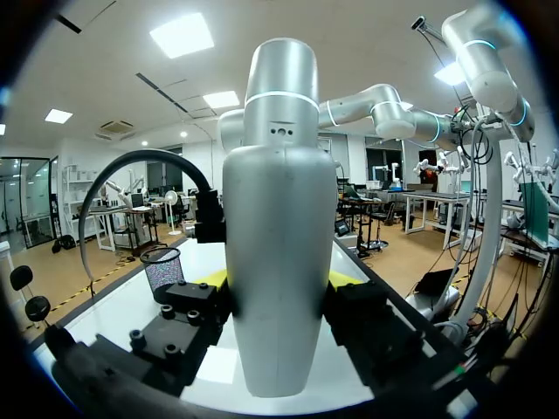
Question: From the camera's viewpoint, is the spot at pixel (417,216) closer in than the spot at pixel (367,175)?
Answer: yes

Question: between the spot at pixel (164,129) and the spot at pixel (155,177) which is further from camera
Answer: spot at pixel (155,177)

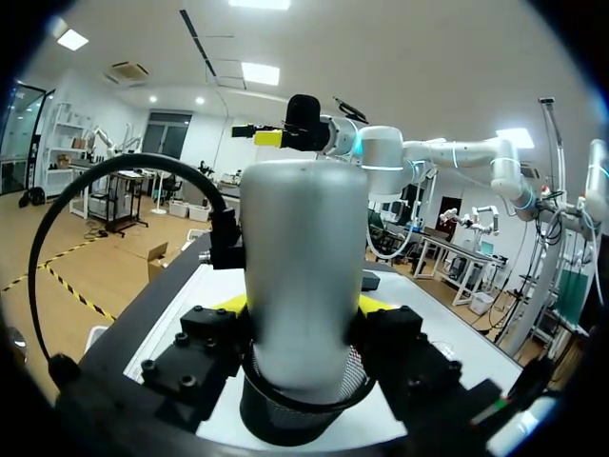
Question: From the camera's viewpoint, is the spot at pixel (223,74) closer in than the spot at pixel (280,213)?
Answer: no

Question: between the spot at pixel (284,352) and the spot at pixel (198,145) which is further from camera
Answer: spot at pixel (198,145)

